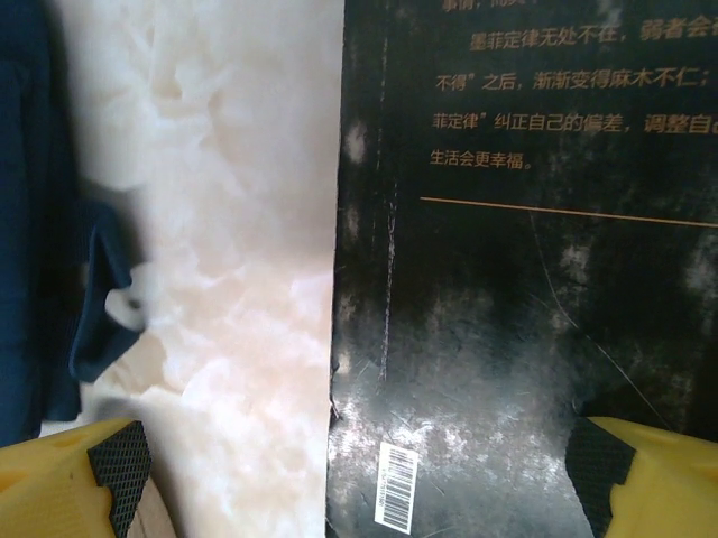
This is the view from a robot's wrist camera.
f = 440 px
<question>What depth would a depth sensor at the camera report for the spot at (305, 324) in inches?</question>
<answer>5.4 inches</answer>
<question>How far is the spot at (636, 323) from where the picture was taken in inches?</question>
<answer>3.4 inches</answer>
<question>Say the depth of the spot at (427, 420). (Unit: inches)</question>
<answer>4.3 inches</answer>
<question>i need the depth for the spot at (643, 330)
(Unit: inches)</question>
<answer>3.4 inches</answer>
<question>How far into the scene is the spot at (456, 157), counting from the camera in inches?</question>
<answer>3.8 inches</answer>
